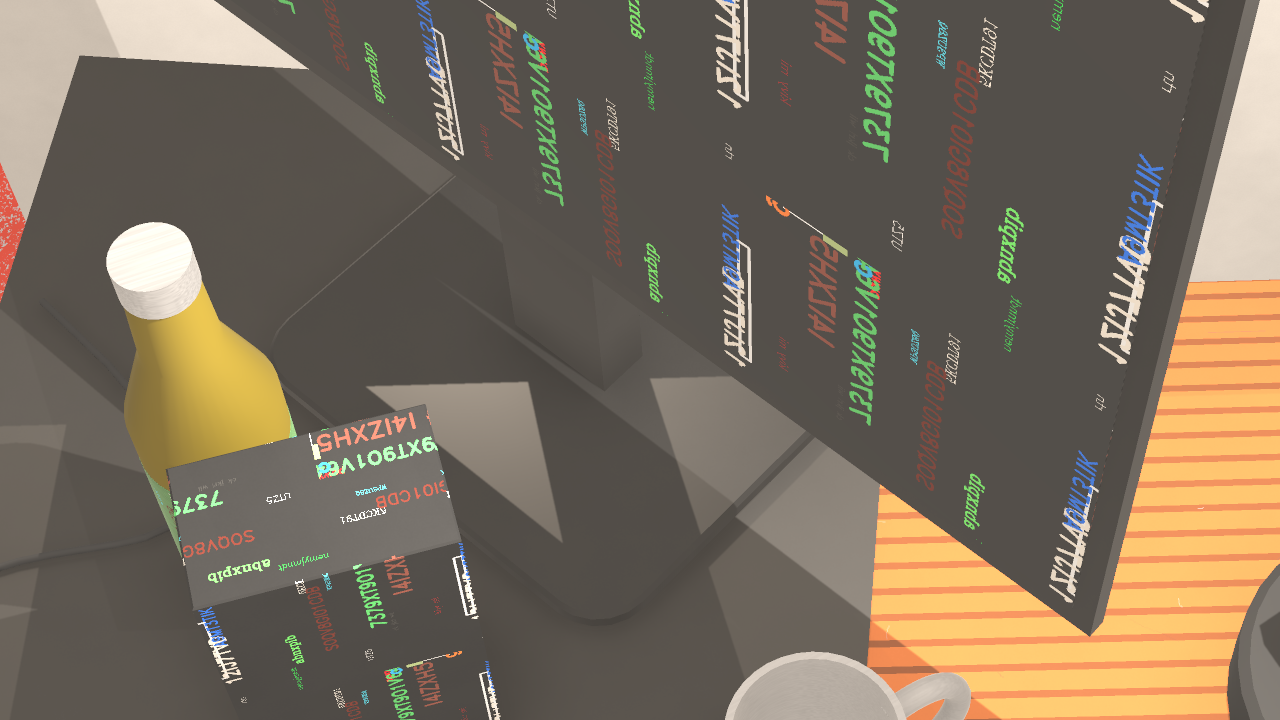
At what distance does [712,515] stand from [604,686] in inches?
3.47

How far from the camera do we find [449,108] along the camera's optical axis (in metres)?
0.946

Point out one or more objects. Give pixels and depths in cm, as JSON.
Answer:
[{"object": "monitor", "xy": [788, 240], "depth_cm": 81.9}]

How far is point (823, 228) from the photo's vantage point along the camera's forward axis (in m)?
0.796

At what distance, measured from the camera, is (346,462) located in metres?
0.854

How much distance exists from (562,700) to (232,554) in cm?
19.9

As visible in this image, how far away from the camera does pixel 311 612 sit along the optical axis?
847mm

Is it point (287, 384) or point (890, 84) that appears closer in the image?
point (890, 84)

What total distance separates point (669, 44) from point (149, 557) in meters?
0.379

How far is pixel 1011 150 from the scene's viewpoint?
2.257ft

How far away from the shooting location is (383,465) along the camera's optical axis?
852mm

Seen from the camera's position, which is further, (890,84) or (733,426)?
(733,426)

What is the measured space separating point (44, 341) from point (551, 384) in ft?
0.782

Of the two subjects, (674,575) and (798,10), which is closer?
(798,10)

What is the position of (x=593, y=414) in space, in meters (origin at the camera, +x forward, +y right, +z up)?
(1.048, -0.020, -0.024)

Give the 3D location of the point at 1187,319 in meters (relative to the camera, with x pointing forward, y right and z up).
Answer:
(1.074, 0.247, 0.018)

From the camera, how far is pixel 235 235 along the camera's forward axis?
3.688 feet

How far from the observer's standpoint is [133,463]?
105.7 centimetres
